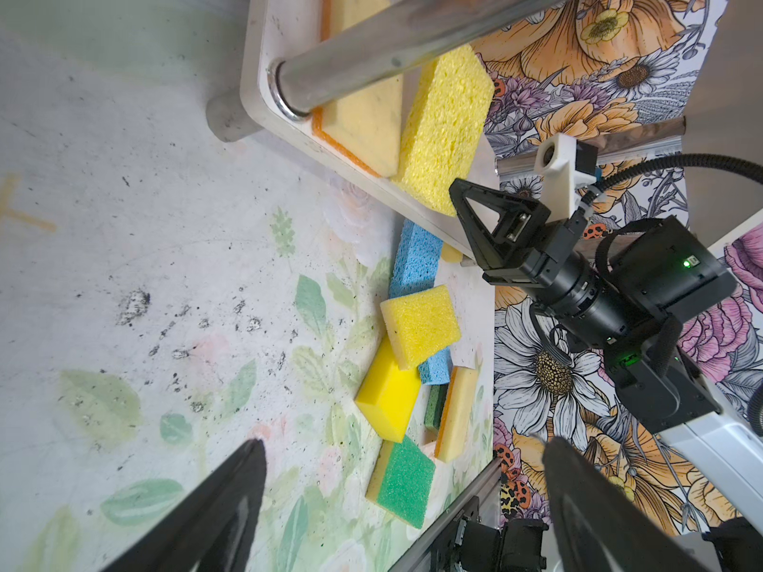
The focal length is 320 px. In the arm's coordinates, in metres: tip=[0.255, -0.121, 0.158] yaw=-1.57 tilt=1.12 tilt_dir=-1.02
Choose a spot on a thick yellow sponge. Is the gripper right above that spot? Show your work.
Thick yellow sponge: at (445, 124)
Where the gripper would land: (156, 380)
Gap right in the image ≈ 0.151 m
Gap up in the image ≈ 0.168 m
Image right, in the arm's axes = (cos(yaw), sin(yaw)) = (cos(-1.57), sin(-1.57)) = (0.001, -1.000)
Image up, in the arm's axes = (-sin(yaw), cos(yaw)) = (1.000, 0.001)
Move = gap right × image right + gap up × image up = 0.151 × (0.001, -1.000) + 0.168 × (1.000, 0.001) = (0.168, -0.151) m
Target = tip + move = (0.255, -0.121) + (0.168, -0.151) = (0.423, -0.272) m
Length of the move = √(0.168² + (-0.151)²) = 0.226 m
Lined up (within 0.02 m)? 0.226 ≥ 0.02, so no
